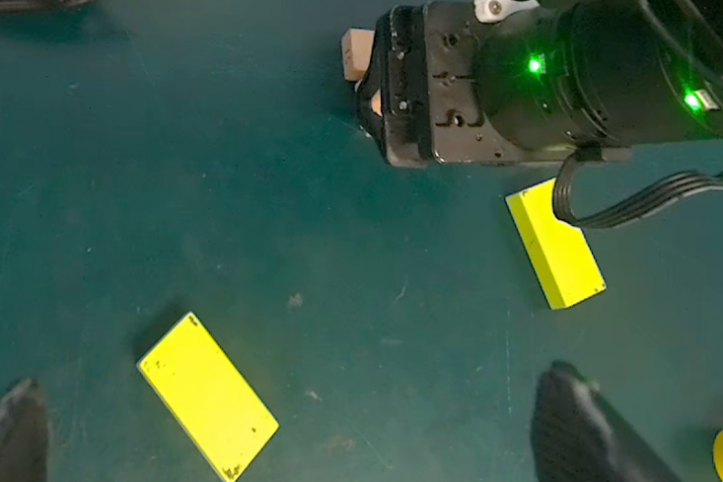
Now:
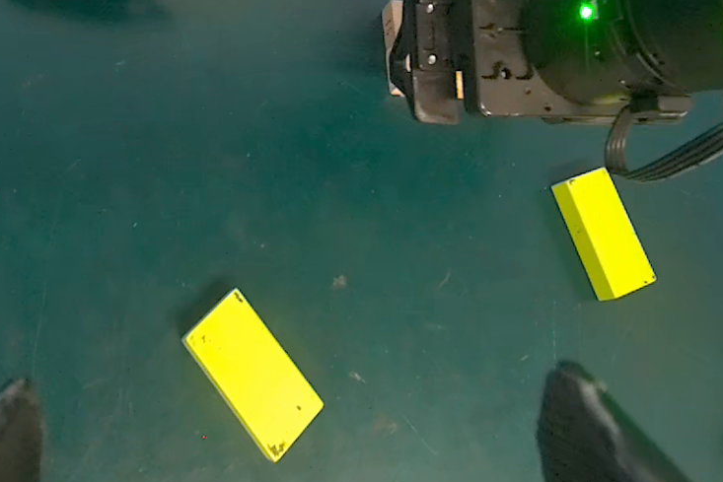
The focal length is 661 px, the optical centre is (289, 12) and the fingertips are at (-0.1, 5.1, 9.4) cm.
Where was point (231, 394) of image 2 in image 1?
[186, 419]
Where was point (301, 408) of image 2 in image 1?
[256, 430]
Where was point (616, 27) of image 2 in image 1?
[563, 81]
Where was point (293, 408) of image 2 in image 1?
[248, 430]
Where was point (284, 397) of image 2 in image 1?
[239, 419]
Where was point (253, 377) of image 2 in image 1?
[208, 401]
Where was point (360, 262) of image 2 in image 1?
[316, 280]
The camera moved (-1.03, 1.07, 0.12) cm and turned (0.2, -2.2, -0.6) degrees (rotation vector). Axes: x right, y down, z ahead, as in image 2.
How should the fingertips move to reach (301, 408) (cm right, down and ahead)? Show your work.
Same point in image 1: (256, 430)
Lens distortion: small
Without the rotation = (256, 430) rotated by (-0.2, 2.2, 0.6) degrees = (277, 432)
Parallax in x = 277 - 301 = -24 px
Pixels from centre = 277 - 289 = -12 px
Depth = (focal length * move right - pixels from centre * move ahead) / parallax = (661 * (-1.03) - (-12) * 0.12) / (-24) = (-680.83 - (-1.44)) / (-24) = -679.39 / (-24) = 28.3 cm
Right of the camera: about 0.5 cm
Down from the camera: about 15.7 cm
Offset = (right, down, depth) - fingertips = (0.5, 15.7, 28.3) - (-0.1, 5.1, 9.4) = (0.6, 10.6, 18.9) cm
Is that point where the fingertips would close? no
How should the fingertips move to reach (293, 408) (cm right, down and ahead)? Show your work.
Same point in image 1: (248, 430)
Lens distortion: small
Without the rotation = (248, 430) rotated by (-0.2, 2.2, 0.6) degrees = (269, 432)
Parallax in x = 269 - 293 = -24 px
Pixels from centre = 269 - 289 = -20 px
Depth = (focal length * move right - pixels from centre * move ahead) / parallax = (661 * (-1.03) - (-20) * 0.12) / (-24) = (-680.83 - (-2.4)) / (-24) = -678.43 / (-24) = 28.3 cm
Right of the camera: about 0.2 cm
Down from the camera: about 15.7 cm
Offset = (right, down, depth) - fingertips = (0.2, 15.7, 28.3) - (-0.1, 5.1, 9.4) = (0.3, 10.6, 18.9) cm
Is that point where the fingertips would close? no
